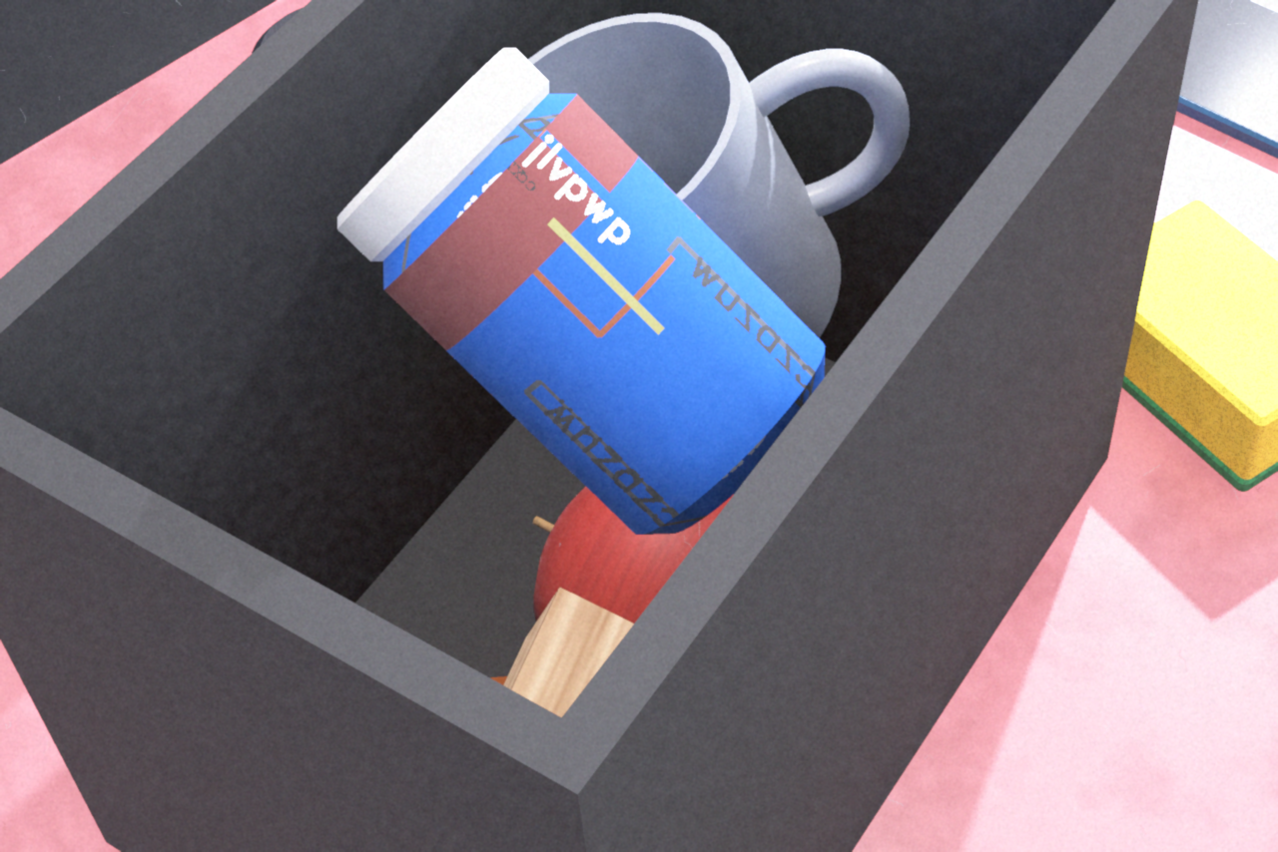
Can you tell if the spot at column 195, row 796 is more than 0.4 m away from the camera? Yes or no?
Yes.
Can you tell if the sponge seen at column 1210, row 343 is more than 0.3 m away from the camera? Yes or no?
Yes.
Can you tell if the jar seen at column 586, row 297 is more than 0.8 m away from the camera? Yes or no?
No.
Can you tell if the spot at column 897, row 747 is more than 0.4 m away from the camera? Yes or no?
Yes.
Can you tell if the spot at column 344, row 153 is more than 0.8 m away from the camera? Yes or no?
No.
